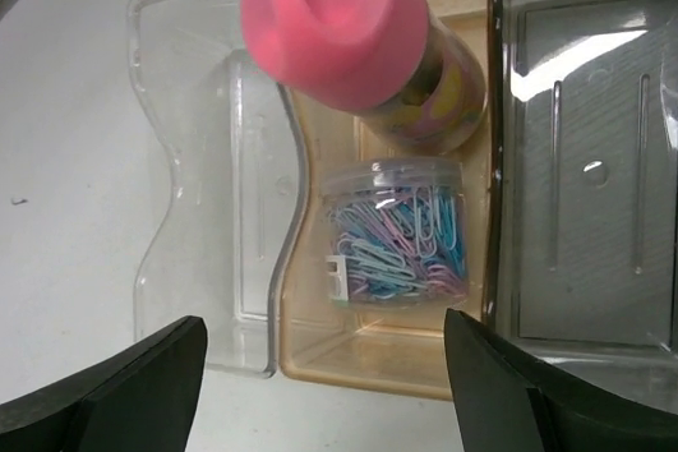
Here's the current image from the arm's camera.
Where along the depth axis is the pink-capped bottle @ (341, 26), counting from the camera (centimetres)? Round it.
11 cm.

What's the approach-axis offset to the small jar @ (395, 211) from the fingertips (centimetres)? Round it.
6 cm.

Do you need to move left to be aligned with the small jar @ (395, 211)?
No.

